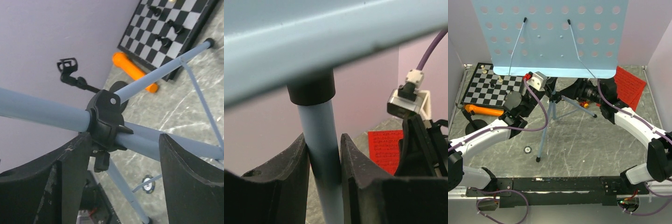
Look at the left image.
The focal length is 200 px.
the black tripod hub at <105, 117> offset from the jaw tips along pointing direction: 0.8 inches
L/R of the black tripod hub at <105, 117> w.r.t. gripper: left
